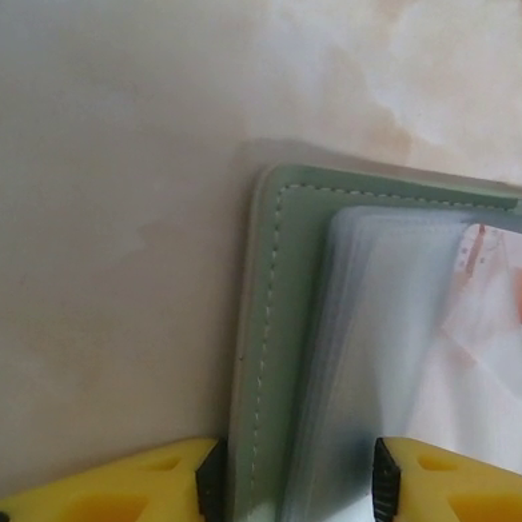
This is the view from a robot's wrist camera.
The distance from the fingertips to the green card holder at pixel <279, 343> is 23 mm.
